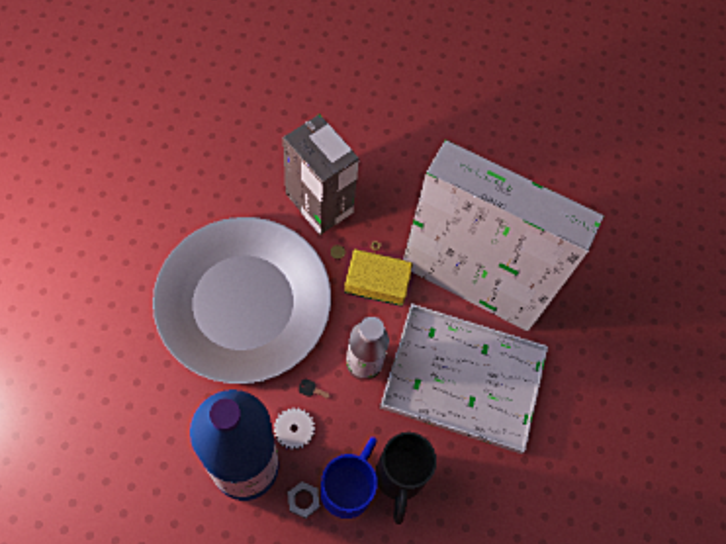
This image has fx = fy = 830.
Prompt: How far is the plate at (241, 300) to the spot at (274, 237) (metres)? Roughly is fine.
Response: About 0.11 meters.

Prompt: Taking depth into account, what's the distance between the bottle at (366, 349) and the tray at (464, 378) (metres)? Roughly is fine.
Response: About 0.19 meters.

Prompt: From the viewpoint of this shot, is the mug at (406, 468) under 2 meters away? (Y/N)
Response: Y.

Prompt: Let me know the depth of the tray at (464, 378). Measure in metres. Roughly is fine.
Response: About 1.18 meters.

